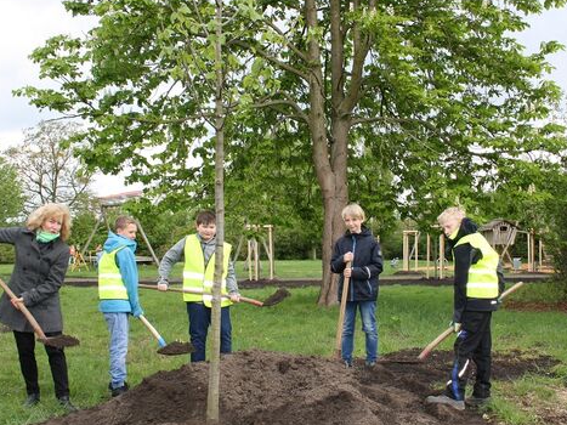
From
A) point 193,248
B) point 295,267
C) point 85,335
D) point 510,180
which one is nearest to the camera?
point 193,248

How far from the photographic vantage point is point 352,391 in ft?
17.4

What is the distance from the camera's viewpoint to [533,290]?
1809 cm

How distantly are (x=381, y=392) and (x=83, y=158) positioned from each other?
890cm

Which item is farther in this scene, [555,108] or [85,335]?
[555,108]

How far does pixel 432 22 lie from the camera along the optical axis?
43.2 feet

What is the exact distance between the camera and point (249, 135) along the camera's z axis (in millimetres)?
15189

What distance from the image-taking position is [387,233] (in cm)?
1595

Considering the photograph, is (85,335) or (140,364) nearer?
(140,364)

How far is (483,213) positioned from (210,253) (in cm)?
813

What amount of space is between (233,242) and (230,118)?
1636 cm

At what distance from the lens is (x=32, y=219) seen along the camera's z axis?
637 centimetres

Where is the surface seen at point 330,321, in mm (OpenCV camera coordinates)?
(833, 1909, 11983)

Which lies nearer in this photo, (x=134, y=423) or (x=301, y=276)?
(x=134, y=423)

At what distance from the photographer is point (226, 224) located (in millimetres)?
18728

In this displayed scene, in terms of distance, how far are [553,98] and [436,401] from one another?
10.4 m

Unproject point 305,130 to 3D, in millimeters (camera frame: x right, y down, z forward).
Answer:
(509, -1906, 15825)

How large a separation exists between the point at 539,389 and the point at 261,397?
2778 millimetres

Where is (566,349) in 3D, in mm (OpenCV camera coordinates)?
(3777, 1824, 9046)

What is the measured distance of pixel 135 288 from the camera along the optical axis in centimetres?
659

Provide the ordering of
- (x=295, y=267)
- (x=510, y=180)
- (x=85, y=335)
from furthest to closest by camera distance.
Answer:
(x=295, y=267) → (x=510, y=180) → (x=85, y=335)

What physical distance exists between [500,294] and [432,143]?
25.3 ft

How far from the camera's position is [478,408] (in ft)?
19.0
